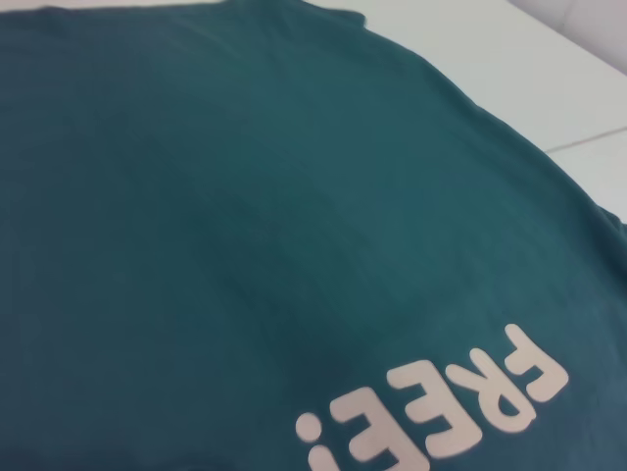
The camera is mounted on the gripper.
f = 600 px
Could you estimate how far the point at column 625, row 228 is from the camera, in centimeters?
Around 47.6 centimetres
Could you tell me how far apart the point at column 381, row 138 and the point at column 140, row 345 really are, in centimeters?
Around 29.2 centimetres
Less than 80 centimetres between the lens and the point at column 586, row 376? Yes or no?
Yes
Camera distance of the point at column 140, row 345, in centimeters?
Around 31.6 centimetres
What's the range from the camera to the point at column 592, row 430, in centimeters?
Around 33.7 centimetres
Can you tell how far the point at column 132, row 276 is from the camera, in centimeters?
Around 35.0 centimetres
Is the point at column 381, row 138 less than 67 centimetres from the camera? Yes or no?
Yes
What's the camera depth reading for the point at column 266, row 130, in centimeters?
Around 49.0 centimetres
